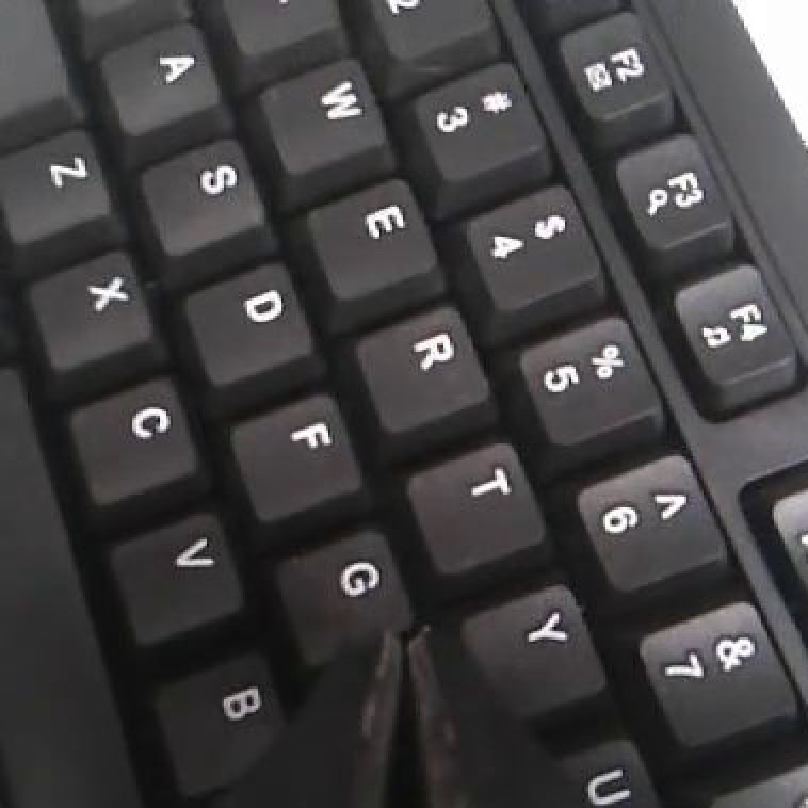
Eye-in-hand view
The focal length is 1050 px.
| the keyboard at x=229, y=340 horizontal side vs hand | left |
| fingertips to the keyboard at x=229, y=340 along approach axis (metres) | 0.034 |
| the keyboard at x=229, y=340 offset above or below gripper aim (wrist camera) (metres) | up: 0.042 |
